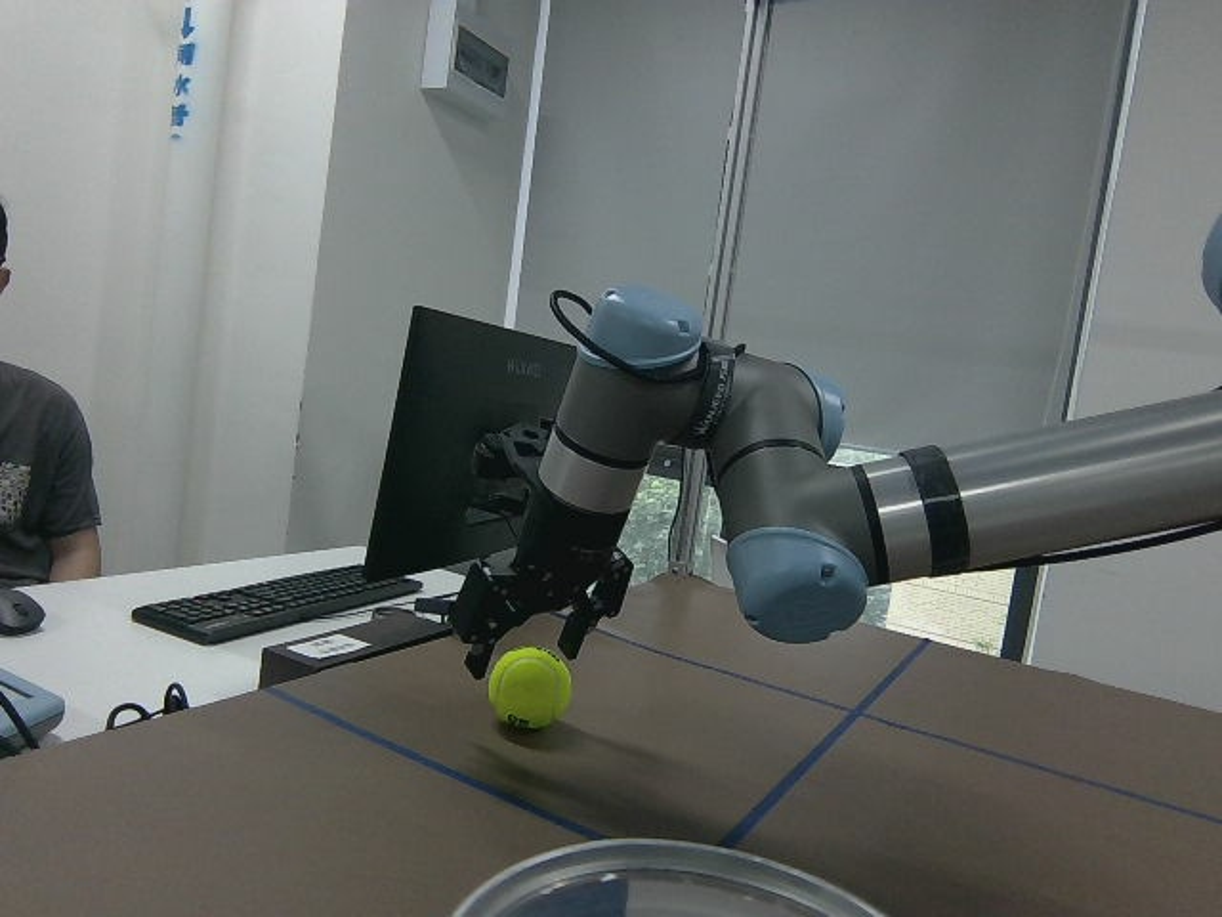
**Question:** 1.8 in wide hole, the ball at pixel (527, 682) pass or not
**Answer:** No

